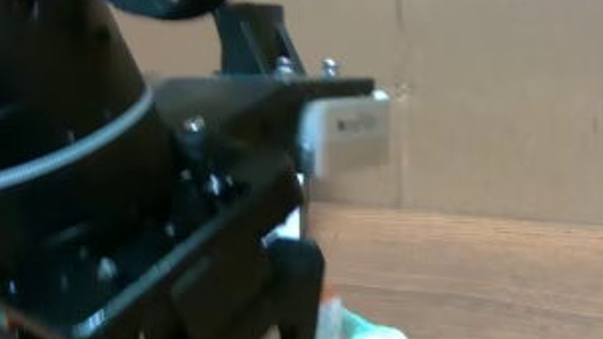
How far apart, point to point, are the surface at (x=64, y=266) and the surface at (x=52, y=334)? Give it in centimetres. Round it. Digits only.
2
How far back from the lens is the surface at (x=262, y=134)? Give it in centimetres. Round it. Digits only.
18
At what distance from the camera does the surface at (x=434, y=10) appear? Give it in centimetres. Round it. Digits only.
58
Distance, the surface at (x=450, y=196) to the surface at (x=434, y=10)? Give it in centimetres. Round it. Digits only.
18
